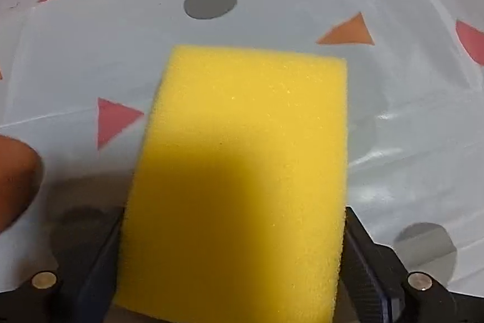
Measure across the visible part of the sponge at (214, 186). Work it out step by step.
Physical size ≈ 6.5 cm
Edges: (134, 177), (344, 202)
Apparent size = √((344 - 134)² + (202 - 177)²) = 211 px
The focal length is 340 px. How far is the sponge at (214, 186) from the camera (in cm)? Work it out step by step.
Distance from the camera = focal length × physical size / apparent size = 340 × 6.5 / 211 = 10.5 cm
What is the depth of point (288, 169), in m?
0.101
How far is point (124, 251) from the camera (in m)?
0.095
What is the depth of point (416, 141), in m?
0.134
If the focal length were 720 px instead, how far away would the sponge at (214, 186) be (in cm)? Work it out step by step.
Distance from the camera = focal length × physical size / apparent size = 720 × 6.5 / 211 = 22.2 cm
